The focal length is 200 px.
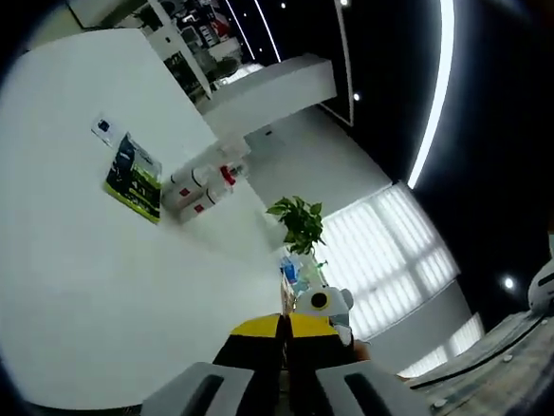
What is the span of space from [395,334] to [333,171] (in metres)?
2.457

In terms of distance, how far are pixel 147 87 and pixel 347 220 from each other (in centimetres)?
260.9

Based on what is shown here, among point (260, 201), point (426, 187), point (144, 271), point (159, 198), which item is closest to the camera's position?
point (144, 271)

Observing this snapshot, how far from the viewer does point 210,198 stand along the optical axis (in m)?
0.351

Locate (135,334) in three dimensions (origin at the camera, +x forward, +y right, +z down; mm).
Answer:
(139, -152, 129)

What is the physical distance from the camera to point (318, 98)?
273.9cm

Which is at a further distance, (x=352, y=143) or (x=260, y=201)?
(x=352, y=143)

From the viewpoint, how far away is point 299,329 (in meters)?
0.083

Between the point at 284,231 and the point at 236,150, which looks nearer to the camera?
the point at 236,150

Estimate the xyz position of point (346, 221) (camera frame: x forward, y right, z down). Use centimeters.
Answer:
(259.2, 94.1, 17.8)

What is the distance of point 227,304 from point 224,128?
2726 millimetres

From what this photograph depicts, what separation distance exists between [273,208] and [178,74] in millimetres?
2555

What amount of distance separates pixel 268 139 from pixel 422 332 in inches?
153.15

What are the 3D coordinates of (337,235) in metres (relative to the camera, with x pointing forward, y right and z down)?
(2.546, 0.794, 0.351)

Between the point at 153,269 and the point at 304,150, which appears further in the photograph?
the point at 304,150

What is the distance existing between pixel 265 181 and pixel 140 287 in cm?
299.2

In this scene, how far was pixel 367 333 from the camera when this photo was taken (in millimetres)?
1860

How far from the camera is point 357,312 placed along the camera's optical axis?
6.655 feet

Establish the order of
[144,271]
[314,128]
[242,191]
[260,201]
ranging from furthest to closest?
1. [314,128]
2. [260,201]
3. [242,191]
4. [144,271]

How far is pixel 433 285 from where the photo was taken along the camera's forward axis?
1.852 metres

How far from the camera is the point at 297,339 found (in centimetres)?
7.4

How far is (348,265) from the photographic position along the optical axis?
2.325 m

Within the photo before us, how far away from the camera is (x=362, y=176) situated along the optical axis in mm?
2802
